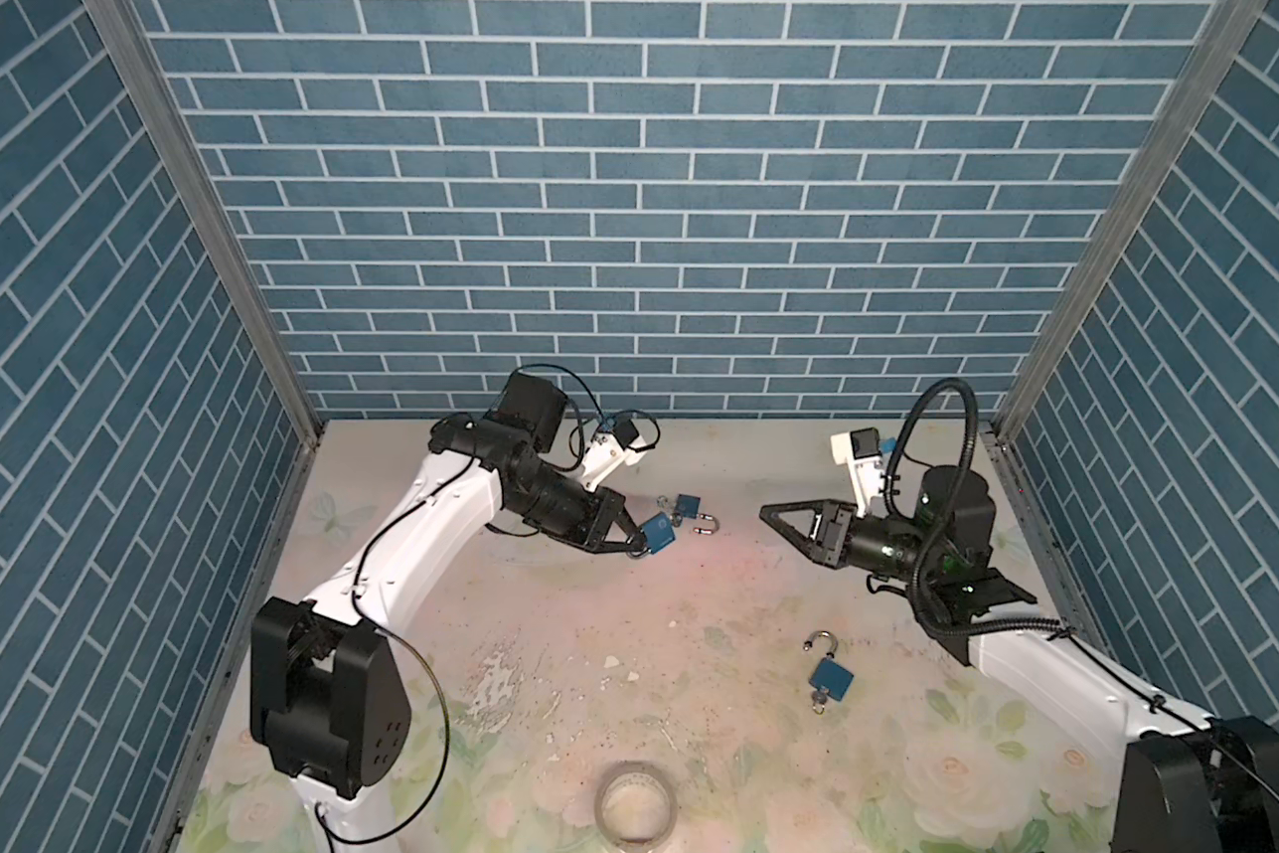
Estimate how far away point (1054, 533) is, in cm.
115.8
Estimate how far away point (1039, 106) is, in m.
0.876
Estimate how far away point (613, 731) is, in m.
0.903
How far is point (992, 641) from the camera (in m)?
0.603
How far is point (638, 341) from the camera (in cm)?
114.5
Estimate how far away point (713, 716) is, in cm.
91.8
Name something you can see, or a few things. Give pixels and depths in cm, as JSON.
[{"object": "blue padlock", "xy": [829, 678], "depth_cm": 94.2}, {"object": "clear tape roll", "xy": [636, 802], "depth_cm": 84.8}]
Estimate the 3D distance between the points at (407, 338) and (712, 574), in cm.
58.9
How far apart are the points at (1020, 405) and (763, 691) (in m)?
0.700
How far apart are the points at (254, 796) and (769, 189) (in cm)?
97.9
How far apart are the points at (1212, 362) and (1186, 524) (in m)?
0.190
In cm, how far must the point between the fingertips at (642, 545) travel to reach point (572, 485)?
12.1
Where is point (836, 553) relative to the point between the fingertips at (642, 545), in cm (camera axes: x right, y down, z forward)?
19.1, 0.1, -9.2
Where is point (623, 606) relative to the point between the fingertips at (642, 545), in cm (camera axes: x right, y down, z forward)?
-2.3, 10.0, 19.9
